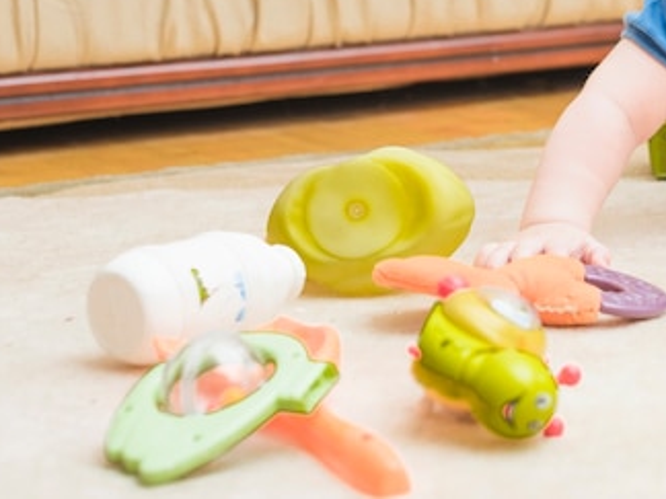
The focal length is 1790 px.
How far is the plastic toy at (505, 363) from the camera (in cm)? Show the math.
Edges: (417, 339), (562, 428)
Physical size ≈ 7.5 cm
Apparent size = √((562 − 417)² + (428 − 339)²) = 170 px
Depth = focal length × physical size / apparent size = 1790 × 7.5 / 170 = 79.0 cm
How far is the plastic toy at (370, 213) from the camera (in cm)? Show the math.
Edges: (267, 220), (474, 218)
Physical size ≈ 12.4 cm
Apparent size = √((474 − 267)² + (220 − 218)²) = 207 px
Depth = focal length × physical size / apparent size = 1790 × 12.4 / 207 = 107.2 cm
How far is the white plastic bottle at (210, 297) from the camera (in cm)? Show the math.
Edges: (90, 330), (297, 254)
Physical size ≈ 11.0 cm
Apparent size = √((297 − 90)² + (330 − 254)²) = 221 px
Depth = focal length × physical size / apparent size = 1790 × 11.0 / 221 = 89.1 cm
